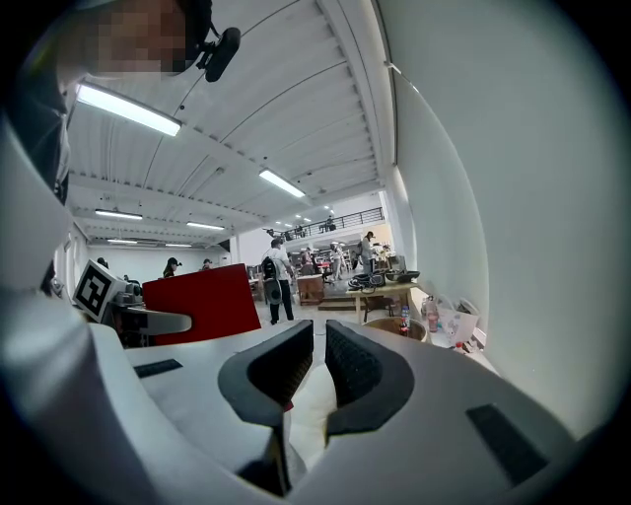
Query: From the camera's point of view, which is nearer: pixel (217,224) or pixel (408,186)?
Options: pixel (217,224) | pixel (408,186)
Result: pixel (408,186)
Query: What distance is there between pixel (217,224) and pixel (408,186)?
Options: 5.01m | 1.81m | 2.54m | 3.57m
Result: 5.01m
Query: Judging from the image, how far is pixel (369,139) from pixel (260,243)?
Options: 4.12m | 7.95m
Result: 4.12m
Query: What's the z-distance of pixel (321,290) from the camera?
Options: 3.70m | 7.69m
Result: 3.70m
